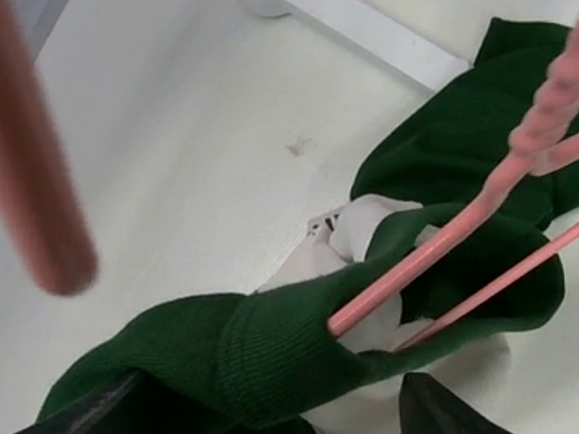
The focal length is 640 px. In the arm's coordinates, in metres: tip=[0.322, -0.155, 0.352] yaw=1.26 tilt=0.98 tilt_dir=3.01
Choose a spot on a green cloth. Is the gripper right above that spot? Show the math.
Green cloth: pixel (252, 360)
Spot straight below the gripper: (275, 385)
Error right in the image ≈ 0.000 m
Error up in the image ≈ 0.006 m
Image right, in the arm's axes = (cos(yaw), sin(yaw)) = (cos(1.26), sin(1.26)) = (0.306, 0.952)
Image up, in the arm's axes = (-sin(yaw), cos(yaw)) = (-0.952, 0.306)
Move = error right * image right + error up * image up = 0.000 * (0.306, 0.952) + 0.006 * (-0.952, 0.306) = (-0.006, 0.002) m
New position = tip + move = (0.322, -0.155) + (-0.006, 0.002) = (0.316, -0.153) m
Length of the move = sqrt((-0.006)^2 + 0.002^2) = 0.006 m
Lined up (within 0.02 m)? 0.006 < 0.02, so yes
